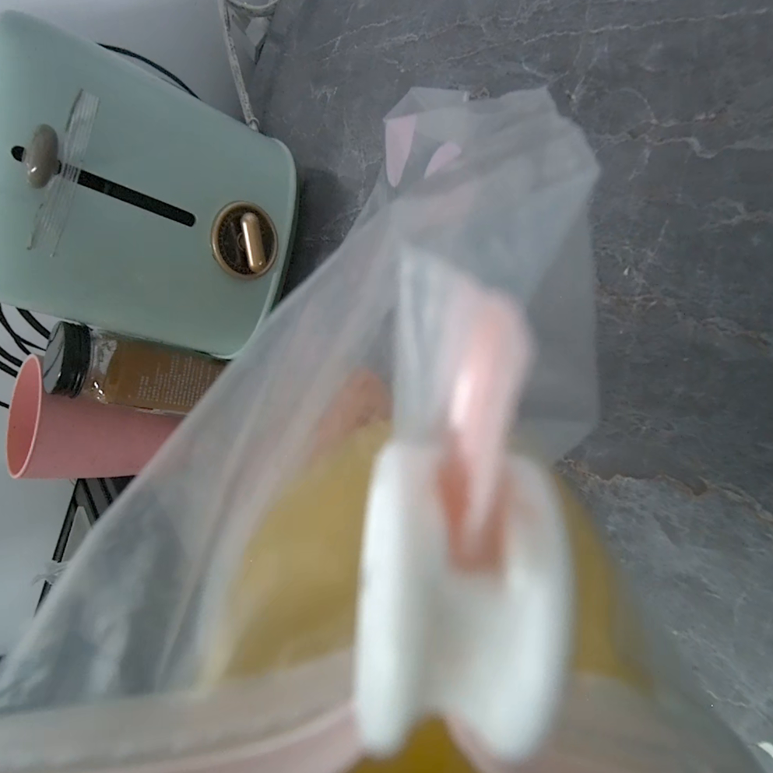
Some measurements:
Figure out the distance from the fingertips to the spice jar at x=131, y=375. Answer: 0.298 m
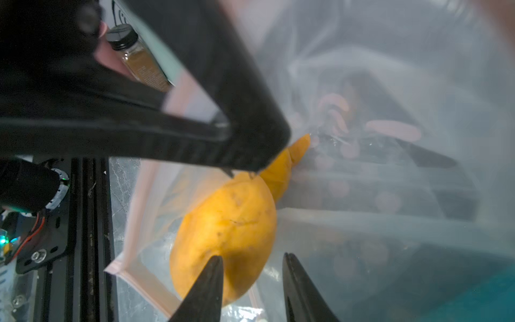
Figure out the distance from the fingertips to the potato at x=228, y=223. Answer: 0.023 m
